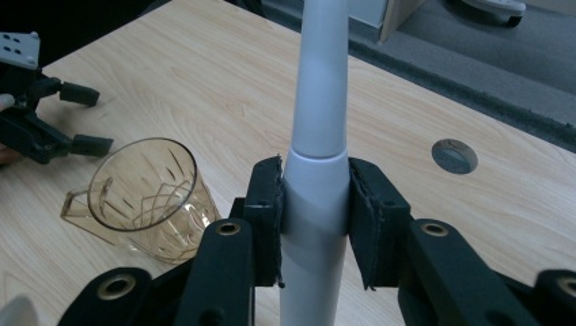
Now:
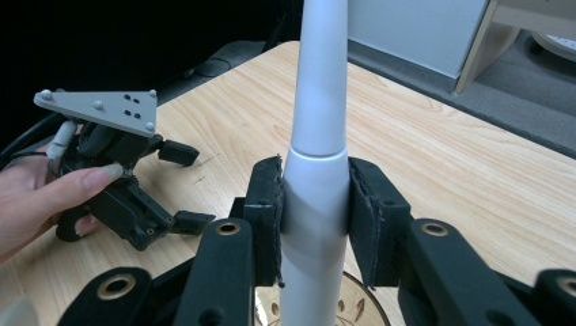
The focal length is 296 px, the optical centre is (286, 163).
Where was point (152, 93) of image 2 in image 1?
[34, 34]
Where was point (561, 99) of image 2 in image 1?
[467, 44]
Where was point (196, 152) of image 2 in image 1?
[96, 93]
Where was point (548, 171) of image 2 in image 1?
[381, 87]
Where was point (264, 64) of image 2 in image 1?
[167, 14]
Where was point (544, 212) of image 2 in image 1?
[370, 115]
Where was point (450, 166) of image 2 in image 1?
hidden
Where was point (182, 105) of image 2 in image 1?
[88, 55]
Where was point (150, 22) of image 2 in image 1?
out of view
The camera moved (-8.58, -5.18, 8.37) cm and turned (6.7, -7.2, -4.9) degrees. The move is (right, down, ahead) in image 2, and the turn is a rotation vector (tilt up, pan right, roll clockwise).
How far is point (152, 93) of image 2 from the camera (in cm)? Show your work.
Same point in image 1: (34, 34)
Lens distortion: small
With the camera's turn undone = (34, 34) rotated by (-6.7, 7.2, 4.9) degrees = (110, 66)
Shift in x = 110 - 152 = -42 px
Pixels from centre = 110 - 286 = -176 px
Depth = (focal length × move right - pixels from centre × move ahead) / shift = (296 × (-8.58) - (-176) × 8.37) / (-42) = (-2539.68 - (-1473.12)) / (-42) = -1066.56 / (-42) = 25.4 cm
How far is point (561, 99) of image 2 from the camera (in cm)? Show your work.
Same point in image 1: (467, 44)
Lens distortion: small
With the camera's turn undone = (467, 44) rotated by (-6.7, 7.2, 4.9) degrees = (523, 92)
Shift in x = 523 - 561 = -38 px
Pixels from centre = 523 - 286 = 237 px
Depth = (focal length × move right - pixels from centre × move ahead) / shift = (296 × (-8.58) - 237 × 8.37) / (-38) = (-2539.68 - 1983.69) / (-38) = -4523.37 / (-38) = 119.0 cm
